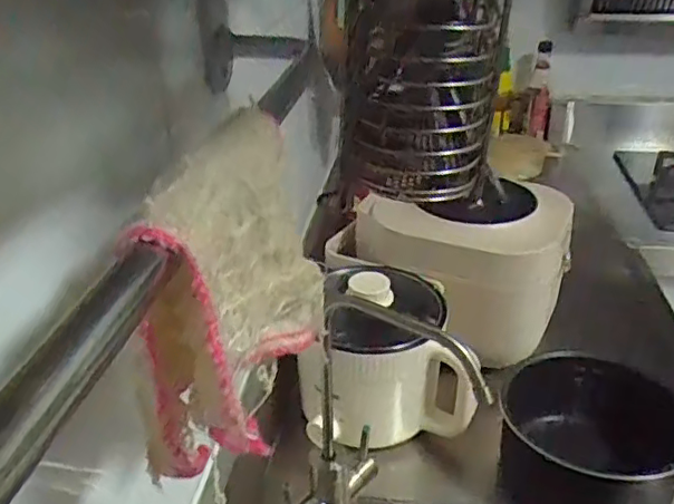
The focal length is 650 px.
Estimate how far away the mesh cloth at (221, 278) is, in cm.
26.5
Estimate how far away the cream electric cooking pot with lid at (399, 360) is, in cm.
72.5
